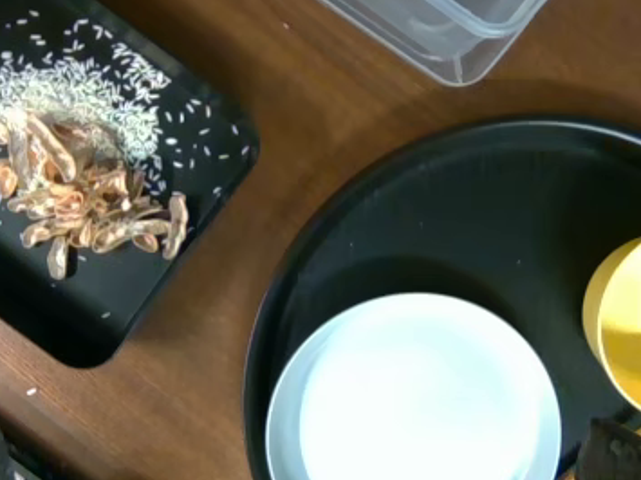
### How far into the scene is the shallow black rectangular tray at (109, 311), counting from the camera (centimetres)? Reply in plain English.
The depth is 38.3 cm.

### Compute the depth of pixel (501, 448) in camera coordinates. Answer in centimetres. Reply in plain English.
I'd estimate 39.2 cm.

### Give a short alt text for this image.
Trays and dishes on a wooden table

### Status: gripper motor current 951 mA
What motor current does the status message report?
951 mA

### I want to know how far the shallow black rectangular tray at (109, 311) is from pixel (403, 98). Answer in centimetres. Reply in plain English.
I'd say 23.8 cm.

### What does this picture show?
It shows a wooden surface seen from above, with a black tray of white grains and brownish pieces, a round black tray holding a white dish and a yellow container, and part of a clear plastic container.

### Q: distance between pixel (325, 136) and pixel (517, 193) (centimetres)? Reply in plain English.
I'd say 12.9 cm.

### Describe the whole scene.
A brown wooden surface is seen from above, with a black angular tray on the left holding a pile of small white grains and shiny brownish pieces. On the right, a large round black tray holds a bright white round dish and a yellow container that is partly out of view. A clear plastic container sits at the top edge, and dark parts show at the bottom corners.

